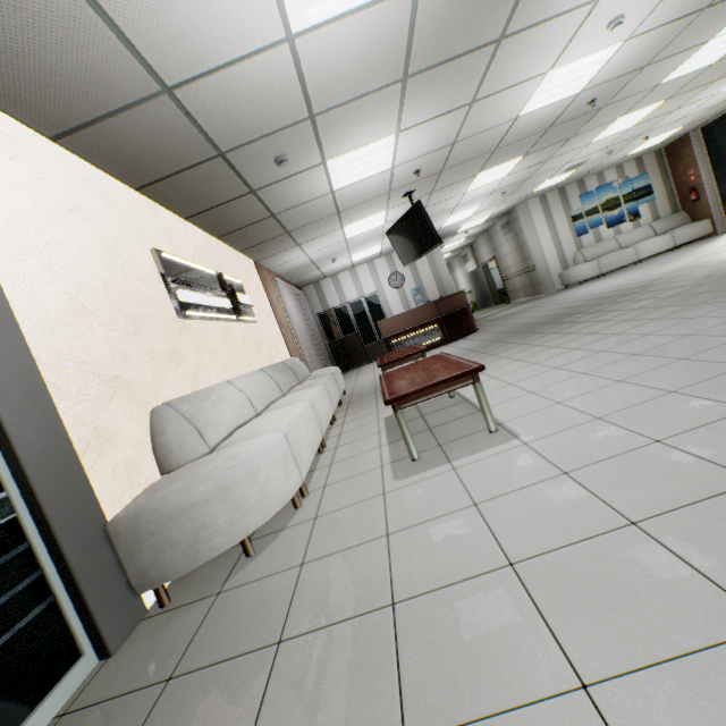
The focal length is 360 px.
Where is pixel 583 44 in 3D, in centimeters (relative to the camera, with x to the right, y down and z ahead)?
(257, -370, 422)

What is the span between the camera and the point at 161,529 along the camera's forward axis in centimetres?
203

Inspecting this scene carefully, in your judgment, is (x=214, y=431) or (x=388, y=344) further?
(x=388, y=344)

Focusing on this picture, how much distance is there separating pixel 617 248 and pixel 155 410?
14.4 m

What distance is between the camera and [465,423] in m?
3.21

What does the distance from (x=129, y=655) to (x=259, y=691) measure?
94 centimetres

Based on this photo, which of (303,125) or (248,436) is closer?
(248,436)

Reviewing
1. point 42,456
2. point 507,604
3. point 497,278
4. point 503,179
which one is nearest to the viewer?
point 507,604

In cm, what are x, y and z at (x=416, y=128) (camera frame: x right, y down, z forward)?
(70, -304, 471)

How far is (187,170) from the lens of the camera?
3787mm

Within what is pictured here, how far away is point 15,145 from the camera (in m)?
2.45

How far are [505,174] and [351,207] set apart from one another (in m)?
4.05

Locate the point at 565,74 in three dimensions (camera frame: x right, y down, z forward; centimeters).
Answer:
(265, -378, 475)

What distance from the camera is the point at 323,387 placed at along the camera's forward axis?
16.7 feet

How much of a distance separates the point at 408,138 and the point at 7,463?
17.3 feet

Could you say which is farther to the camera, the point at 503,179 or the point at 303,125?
the point at 503,179

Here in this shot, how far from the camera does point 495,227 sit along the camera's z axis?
1479cm

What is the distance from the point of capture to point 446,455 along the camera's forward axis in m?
2.70

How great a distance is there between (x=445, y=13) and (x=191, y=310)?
357cm

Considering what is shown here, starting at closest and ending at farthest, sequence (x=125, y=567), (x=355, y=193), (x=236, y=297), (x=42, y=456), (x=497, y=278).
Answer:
(x=42, y=456), (x=125, y=567), (x=236, y=297), (x=355, y=193), (x=497, y=278)

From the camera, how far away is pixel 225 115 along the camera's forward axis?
10.5ft

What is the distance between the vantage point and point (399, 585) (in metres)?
1.56

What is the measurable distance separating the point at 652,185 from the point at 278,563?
52.6 ft
